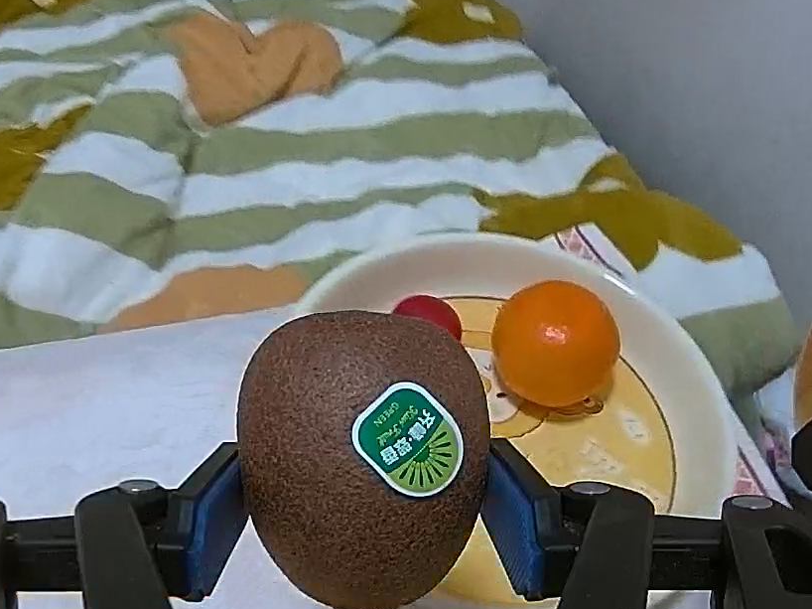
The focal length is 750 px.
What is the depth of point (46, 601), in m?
0.242
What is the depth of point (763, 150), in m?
0.797
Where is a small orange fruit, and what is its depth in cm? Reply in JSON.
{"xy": [553, 340], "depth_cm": 31.2}
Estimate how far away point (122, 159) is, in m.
0.668
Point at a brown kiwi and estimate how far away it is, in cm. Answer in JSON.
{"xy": [338, 524], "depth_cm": 12.6}
